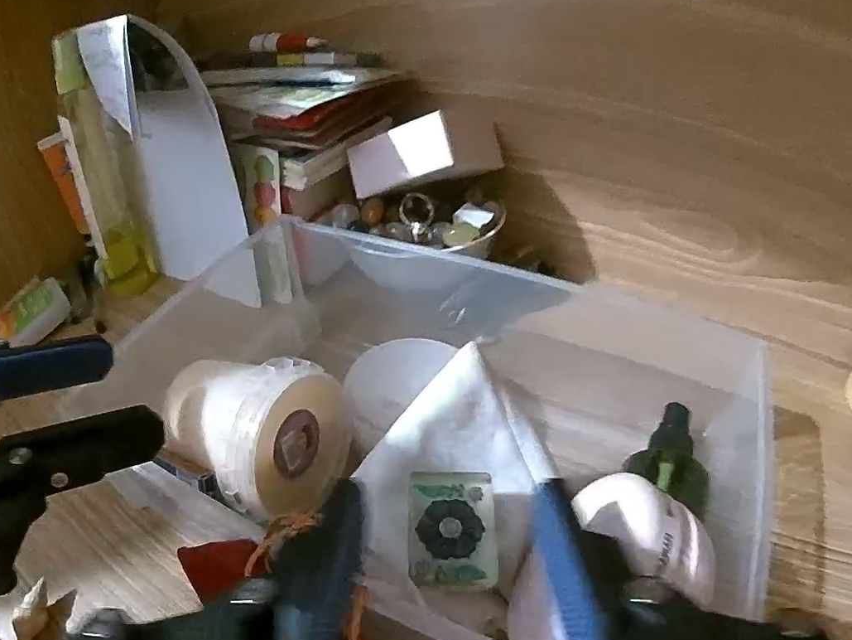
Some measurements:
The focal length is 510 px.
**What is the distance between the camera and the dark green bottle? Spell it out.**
Twenty centimetres.

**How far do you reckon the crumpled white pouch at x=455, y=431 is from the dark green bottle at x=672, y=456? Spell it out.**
Ten centimetres.

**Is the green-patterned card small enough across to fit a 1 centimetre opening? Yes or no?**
No.

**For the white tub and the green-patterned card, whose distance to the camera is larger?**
The white tub.

